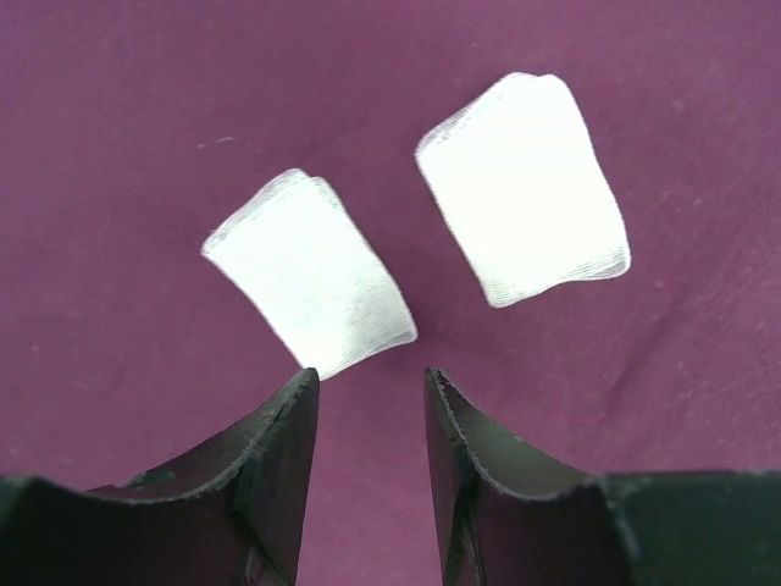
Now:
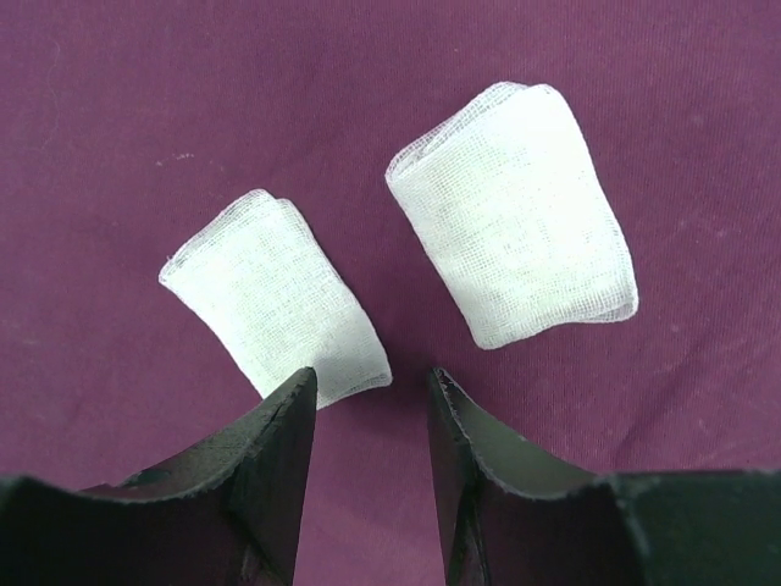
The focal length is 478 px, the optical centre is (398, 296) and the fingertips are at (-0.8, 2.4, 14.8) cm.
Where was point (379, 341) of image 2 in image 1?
[404, 302]
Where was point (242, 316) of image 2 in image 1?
[278, 284]
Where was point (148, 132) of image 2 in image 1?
[191, 117]
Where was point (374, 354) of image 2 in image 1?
[399, 315]
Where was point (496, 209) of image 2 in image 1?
[509, 186]
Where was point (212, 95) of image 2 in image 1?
[252, 84]
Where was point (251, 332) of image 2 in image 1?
[287, 298]
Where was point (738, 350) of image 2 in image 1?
[712, 301]
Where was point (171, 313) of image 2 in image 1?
[212, 283]
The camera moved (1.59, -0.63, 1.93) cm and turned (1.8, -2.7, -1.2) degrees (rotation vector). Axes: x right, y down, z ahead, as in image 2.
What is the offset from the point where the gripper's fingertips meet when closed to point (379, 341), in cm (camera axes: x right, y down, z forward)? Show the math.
Same point in image 1: (404, 302)
Lens distortion: small
Without the rotation = (404, 302) rotated by (-1.8, 2.7, 1.2) degrees = (426, 317)
Parallax in x = 426 - 379 = 47 px
Pixels from centre = 426 - 398 = 28 px
Depth = (focal length * move right - pixels from centre * move ahead) / parallax = (478 * 1.59 - 28 * 1.93) / 47 = (760.02 - 54.04) / 47 = 705.98 / 47 = 15.0 cm
Right of the camera = (x - centre x) * depth / focal length = (379 - 398) * 15.0 / 478 = -0.6 cm
Down from the camera = (y - centre y) * depth / focal length = (341 - 296) * 15.0 / 478 = 1.4 cm
Offset = (right, down, depth) - fingertips = (-0.6, 1.4, 15.0) - (-0.8, 2.4, 14.8) = (0.2, -1.0, 0.2) cm
If I closed now, would that point be between the fingertips? maybe
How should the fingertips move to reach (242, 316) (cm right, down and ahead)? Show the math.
Same point in image 1: (278, 284)
Lens distortion: small
Without the rotation = (278, 284) rotated by (-1.8, 2.7, 1.2) degrees = (302, 297)
Parallax in x = 302 - 242 = 60 px
Pixels from centre = 302 - 398 = -96 px
Depth = (focal length * move right - pixels from centre * move ahead) / parallax = (478 * 1.59 - (-96) * 1.93) / 60 = (760.02 - (-185.28)) / 60 = 945.3 / 60 = 15.8 cm
Right of the camera = (x - centre x) * depth / focal length = (242 - 398) * 15.8 / 478 = -5.2 cm
Down from the camera = (y - centre y) * depth / focal length = (316 - 296) * 15.8 / 478 = 0.7 cm
Offset = (right, down, depth) - fingertips = (-5.2, 0.7, 15.8) - (-0.8, 2.4, 14.8) = (-4.4, -1.7, 1.0) cm
If I closed now, would that point be between the fingertips? no
